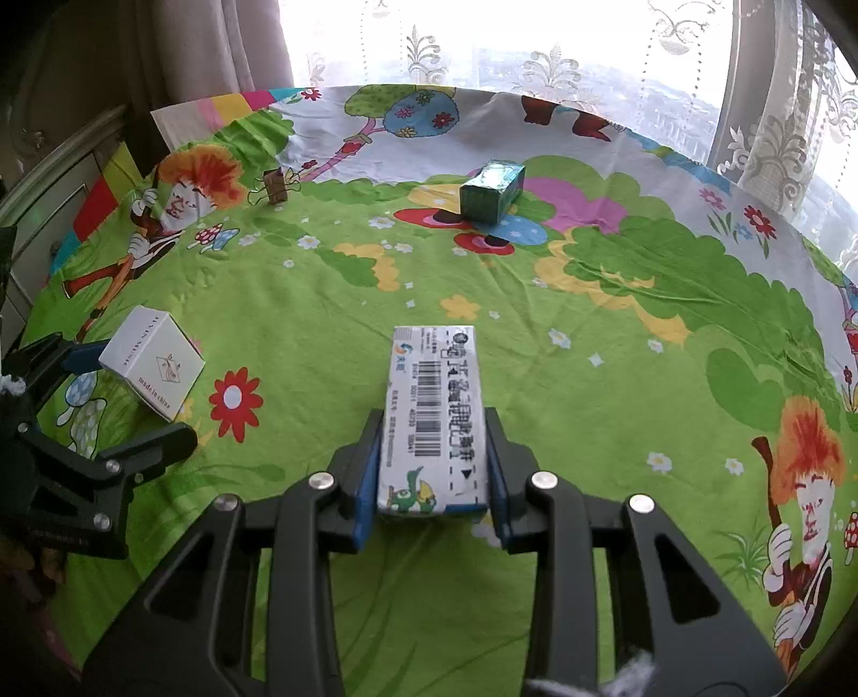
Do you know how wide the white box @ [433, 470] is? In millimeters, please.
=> around 31 millimeters
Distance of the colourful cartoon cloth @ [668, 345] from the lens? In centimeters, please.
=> around 15 centimeters
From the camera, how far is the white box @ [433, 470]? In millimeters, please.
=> around 90 millimeters
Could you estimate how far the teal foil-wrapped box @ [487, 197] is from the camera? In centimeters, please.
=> around 21 centimeters
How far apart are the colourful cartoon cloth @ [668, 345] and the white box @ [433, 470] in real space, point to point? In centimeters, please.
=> around 15 centimeters
